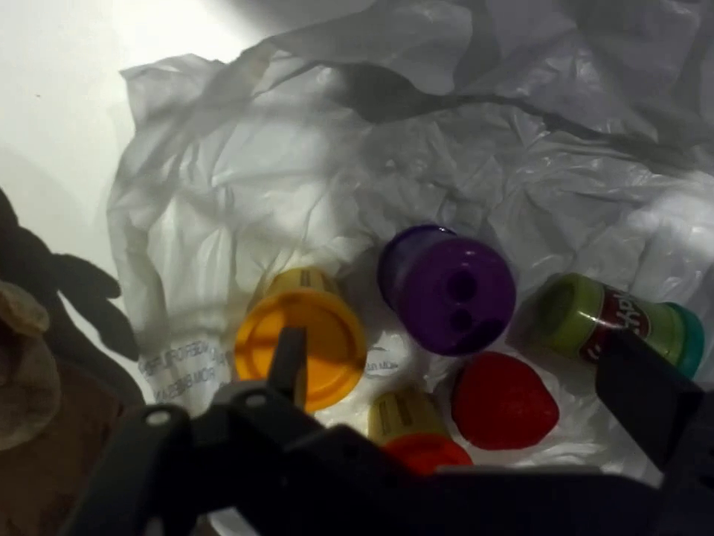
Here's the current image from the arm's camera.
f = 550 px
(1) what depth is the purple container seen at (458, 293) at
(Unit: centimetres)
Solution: About 19.8 centimetres from the camera.
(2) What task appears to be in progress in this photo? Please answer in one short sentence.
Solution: A gripper appears to be positioned to pick up one of the small objects resting on a plastic bag.
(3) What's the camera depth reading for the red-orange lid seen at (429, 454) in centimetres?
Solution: Depth: 23.0 centimetres.
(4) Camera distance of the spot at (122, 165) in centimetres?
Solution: It's 17.7 centimetres away.
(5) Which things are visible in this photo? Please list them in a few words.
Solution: Play-Doh tub, two yellowish tubs, purple container, red object, plastic bag, black gripper
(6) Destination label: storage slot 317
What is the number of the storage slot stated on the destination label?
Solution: The destination label states storage slot 317.
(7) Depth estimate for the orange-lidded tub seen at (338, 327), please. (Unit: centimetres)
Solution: 21.0 centimetres from the camera.
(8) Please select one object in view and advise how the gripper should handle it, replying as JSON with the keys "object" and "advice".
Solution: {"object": "green Play-Doh tub", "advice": "Grip it gently across its rounded sides, as it is lying down and may roll."}
